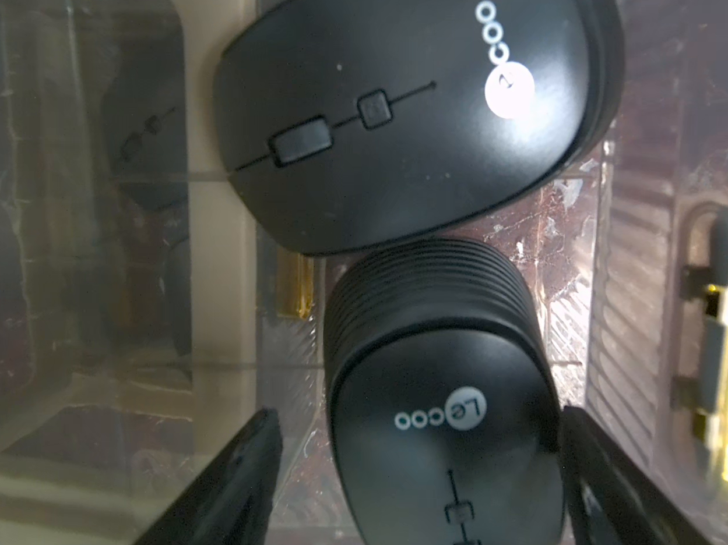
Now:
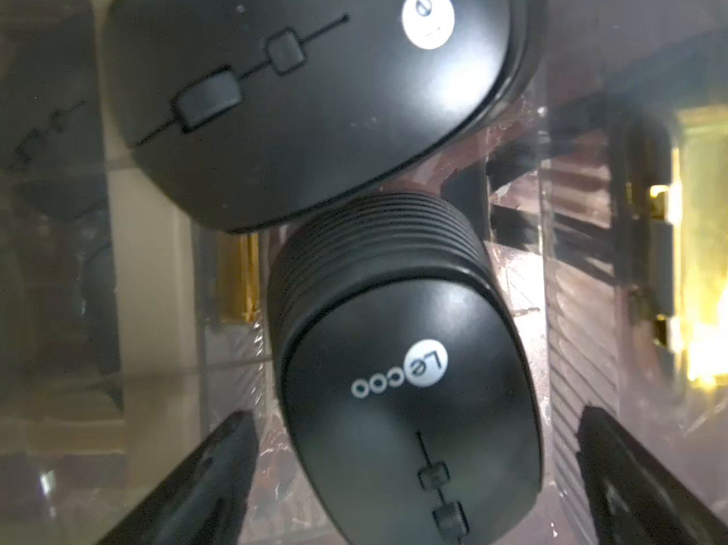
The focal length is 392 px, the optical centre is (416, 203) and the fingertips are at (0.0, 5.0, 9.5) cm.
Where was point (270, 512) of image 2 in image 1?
[311, 505]
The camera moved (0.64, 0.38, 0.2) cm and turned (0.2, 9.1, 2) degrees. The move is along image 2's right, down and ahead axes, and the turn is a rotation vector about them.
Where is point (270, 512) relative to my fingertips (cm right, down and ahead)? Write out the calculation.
Same point in image 1: (311, 505)
Lens distortion: small, but non-square pixels can throw off triangulation
Depth by eye ≈ 21.7 cm
Right of the camera ≈ -8.1 cm
Down from the camera ≈ 16.1 cm
Offset = (right, down, depth) - fingertips = (-8.1, 16.1, 21.7) - (0.0, 5.0, 9.5) = (-8.1, 11.1, 12.2) cm
Between the fingers? no
